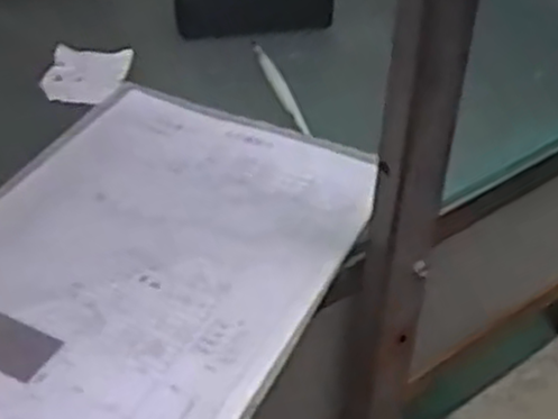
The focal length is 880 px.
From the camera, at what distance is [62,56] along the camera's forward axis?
2.186ft

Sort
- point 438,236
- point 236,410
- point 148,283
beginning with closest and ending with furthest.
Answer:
1. point 236,410
2. point 148,283
3. point 438,236

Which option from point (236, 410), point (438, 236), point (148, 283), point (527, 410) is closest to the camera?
point (236, 410)

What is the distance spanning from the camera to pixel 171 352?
1.494 feet

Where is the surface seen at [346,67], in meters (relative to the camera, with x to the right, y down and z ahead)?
(0.059, -0.124, 0.770)

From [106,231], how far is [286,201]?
115mm

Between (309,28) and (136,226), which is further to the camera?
(309,28)

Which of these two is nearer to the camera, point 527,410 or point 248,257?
point 248,257

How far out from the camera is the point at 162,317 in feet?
1.55

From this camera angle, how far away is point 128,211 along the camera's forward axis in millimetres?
537

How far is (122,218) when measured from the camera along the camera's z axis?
0.53m

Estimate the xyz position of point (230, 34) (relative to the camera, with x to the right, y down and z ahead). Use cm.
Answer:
(-4.0, -14.7, 73.2)

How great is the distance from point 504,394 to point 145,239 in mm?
376

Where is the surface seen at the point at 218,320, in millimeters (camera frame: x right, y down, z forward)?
(-32, 59, 470)

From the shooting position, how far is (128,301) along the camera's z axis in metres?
0.48

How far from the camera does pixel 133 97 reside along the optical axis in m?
0.63

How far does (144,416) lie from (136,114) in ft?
0.83

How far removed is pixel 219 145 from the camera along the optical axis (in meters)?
0.59

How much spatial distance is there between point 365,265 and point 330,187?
0.213ft

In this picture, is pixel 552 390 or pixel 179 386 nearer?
pixel 179 386

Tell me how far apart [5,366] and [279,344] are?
0.457 feet

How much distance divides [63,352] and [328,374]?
195mm

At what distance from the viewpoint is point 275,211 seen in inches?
21.64
